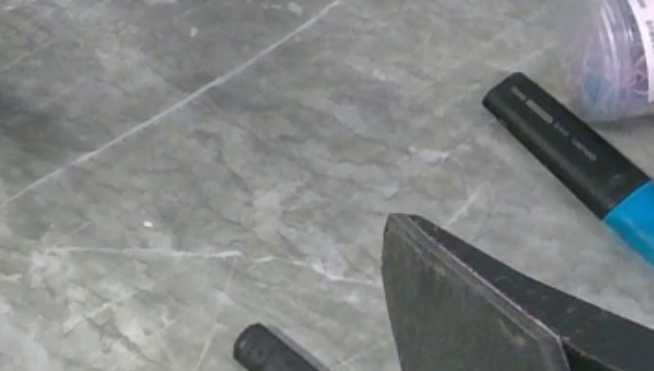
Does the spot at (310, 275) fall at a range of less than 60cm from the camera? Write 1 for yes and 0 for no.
1
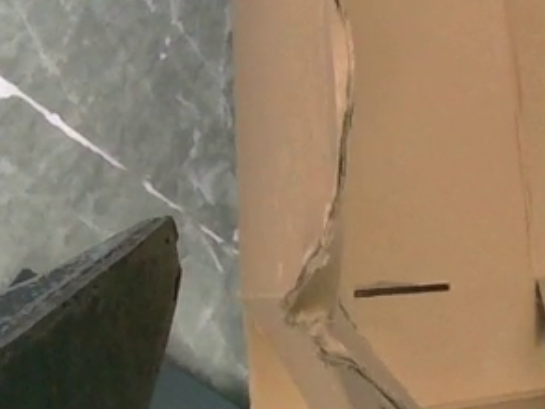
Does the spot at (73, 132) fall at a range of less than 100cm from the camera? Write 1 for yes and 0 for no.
1
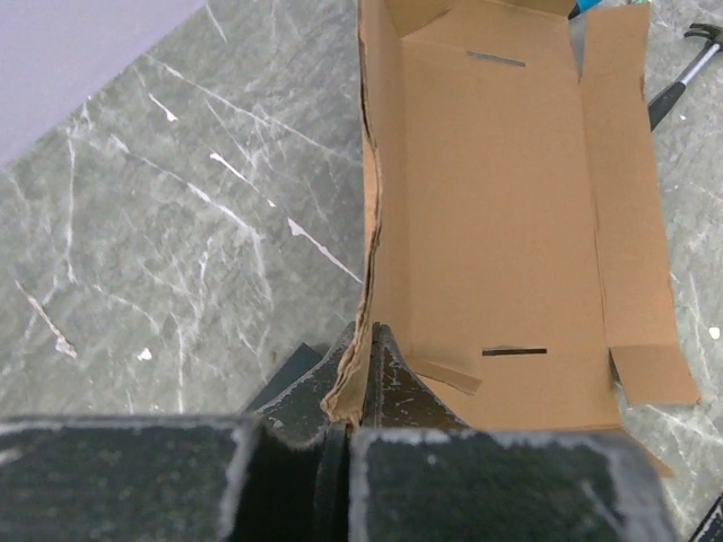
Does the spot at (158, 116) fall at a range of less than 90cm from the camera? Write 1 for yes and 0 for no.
1
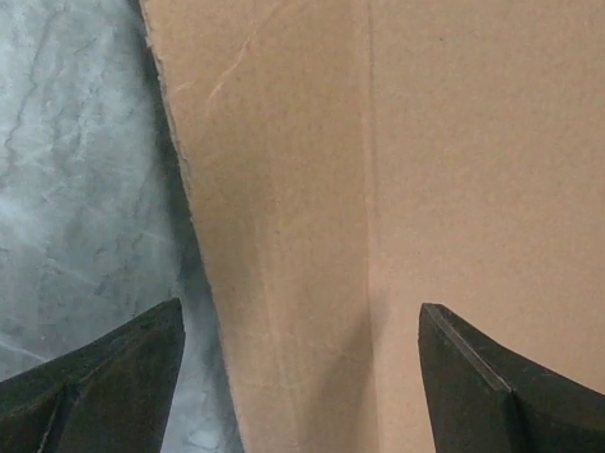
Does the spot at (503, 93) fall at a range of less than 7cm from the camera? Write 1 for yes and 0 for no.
0
